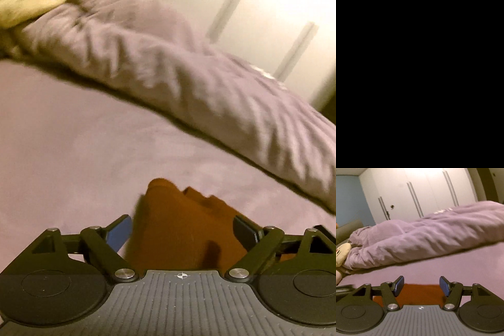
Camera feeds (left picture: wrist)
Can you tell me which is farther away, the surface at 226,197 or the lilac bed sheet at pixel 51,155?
surface at 226,197

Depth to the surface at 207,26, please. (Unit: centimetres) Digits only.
153.9

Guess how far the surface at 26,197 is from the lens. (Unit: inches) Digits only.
7.1

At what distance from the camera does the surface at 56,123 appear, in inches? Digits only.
10.9

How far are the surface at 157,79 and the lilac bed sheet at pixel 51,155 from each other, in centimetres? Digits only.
24.4

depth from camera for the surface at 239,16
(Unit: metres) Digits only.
1.358

